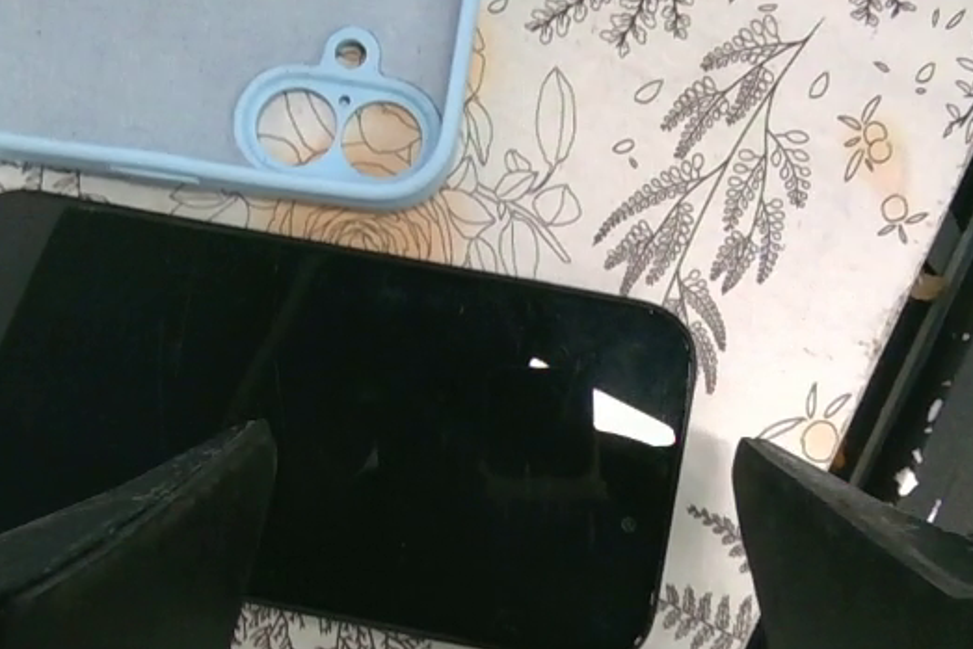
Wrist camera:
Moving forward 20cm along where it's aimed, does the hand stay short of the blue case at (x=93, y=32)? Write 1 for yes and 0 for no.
0
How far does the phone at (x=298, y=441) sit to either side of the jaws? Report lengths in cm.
Close to 4.0cm to the left.
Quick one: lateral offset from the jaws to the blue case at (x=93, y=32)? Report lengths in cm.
Approximately 8.6cm to the left.
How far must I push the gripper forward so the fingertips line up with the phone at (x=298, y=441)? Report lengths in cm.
That'd be 0.7cm.
